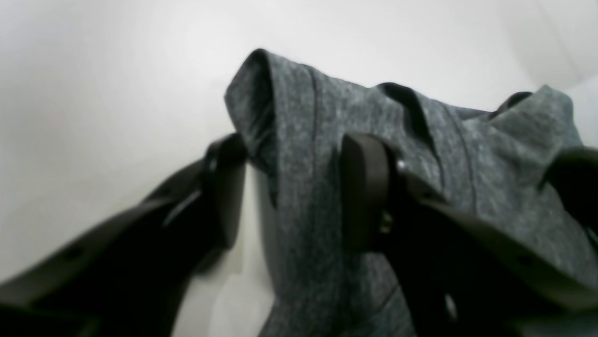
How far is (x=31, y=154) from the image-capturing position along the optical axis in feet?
0.286

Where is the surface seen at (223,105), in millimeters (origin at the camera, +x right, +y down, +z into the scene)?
(-30, -25, 111)

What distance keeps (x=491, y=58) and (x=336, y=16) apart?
142mm

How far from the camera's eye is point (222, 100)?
111 millimetres

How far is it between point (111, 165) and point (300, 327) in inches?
3.55

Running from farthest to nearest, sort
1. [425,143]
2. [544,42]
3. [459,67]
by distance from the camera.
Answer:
1. [544,42]
2. [459,67]
3. [425,143]

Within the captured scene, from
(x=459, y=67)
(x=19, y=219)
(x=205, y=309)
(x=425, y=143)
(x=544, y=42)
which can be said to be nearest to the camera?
(x=19, y=219)

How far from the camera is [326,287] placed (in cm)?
10.6

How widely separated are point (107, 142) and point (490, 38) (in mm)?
261

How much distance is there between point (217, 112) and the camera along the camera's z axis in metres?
0.111

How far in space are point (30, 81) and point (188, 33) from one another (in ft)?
0.183

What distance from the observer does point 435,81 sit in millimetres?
177

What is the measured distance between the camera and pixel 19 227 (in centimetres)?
8.5

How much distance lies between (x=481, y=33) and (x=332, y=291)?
218mm

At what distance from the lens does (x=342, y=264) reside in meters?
0.108

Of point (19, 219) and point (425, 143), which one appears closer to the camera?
point (19, 219)

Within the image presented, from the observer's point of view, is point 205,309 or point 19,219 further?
point 205,309

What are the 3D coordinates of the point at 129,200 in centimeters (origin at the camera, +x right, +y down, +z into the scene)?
(-6.1, 1.1, 9.8)

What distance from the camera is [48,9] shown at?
9.2cm

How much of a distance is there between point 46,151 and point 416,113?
5.99 inches

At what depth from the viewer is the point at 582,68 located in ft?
0.983

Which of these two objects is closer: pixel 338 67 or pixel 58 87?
pixel 58 87

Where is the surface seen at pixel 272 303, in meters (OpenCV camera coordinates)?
(-0.011, 0.058, 0.119)
